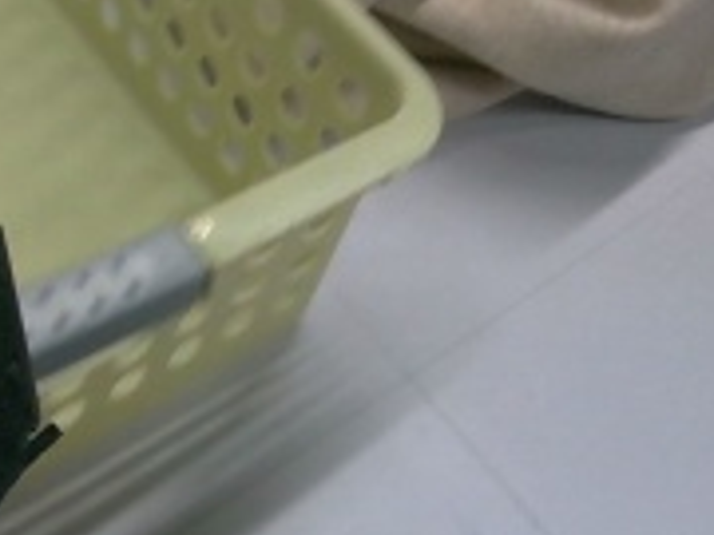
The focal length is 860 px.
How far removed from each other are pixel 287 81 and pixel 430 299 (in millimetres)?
78

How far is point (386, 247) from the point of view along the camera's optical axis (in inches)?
10.20

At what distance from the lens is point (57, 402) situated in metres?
0.17

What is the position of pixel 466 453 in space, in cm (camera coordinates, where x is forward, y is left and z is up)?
(22.3, -2.9, -4.9)

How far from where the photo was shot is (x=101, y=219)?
0.786 ft

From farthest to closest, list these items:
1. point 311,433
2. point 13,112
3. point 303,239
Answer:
point 13,112
point 311,433
point 303,239

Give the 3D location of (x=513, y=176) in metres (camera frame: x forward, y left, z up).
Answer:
(0.292, -0.053, 0.030)

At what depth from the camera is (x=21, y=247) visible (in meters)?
0.23

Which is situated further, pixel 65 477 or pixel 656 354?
pixel 656 354

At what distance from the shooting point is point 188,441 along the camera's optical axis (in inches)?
8.12

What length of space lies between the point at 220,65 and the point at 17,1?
93 mm

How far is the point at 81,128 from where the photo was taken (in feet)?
0.84

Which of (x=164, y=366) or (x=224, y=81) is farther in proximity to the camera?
(x=224, y=81)

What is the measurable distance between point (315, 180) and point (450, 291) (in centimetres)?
10.8

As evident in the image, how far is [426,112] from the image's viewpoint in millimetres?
173

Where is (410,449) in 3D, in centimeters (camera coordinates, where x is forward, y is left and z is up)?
(22.0, -1.4, -4.7)

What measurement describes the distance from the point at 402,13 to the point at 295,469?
0.13 metres

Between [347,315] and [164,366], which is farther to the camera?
[347,315]

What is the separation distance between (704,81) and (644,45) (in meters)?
0.08

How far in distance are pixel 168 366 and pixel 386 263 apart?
0.265ft

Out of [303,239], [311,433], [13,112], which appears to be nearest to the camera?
[303,239]

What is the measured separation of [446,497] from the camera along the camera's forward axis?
0.704 ft

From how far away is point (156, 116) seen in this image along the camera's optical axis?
0.858ft
